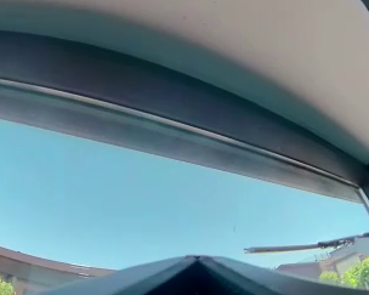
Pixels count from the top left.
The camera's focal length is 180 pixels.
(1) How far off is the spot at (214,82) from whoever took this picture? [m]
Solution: Around 0.344 metres.
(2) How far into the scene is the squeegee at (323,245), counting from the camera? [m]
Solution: Approximately 0.210 metres.
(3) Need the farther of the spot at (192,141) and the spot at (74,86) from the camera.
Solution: The spot at (192,141).
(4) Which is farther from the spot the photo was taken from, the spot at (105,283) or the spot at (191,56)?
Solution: The spot at (191,56) sits farther back.
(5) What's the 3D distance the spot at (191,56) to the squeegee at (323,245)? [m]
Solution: approx 0.384 metres
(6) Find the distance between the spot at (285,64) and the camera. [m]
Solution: About 0.312 metres.
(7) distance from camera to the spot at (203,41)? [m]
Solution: 0.291 metres, roughly.
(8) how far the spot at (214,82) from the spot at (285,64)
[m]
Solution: Somewhere around 0.145 metres.
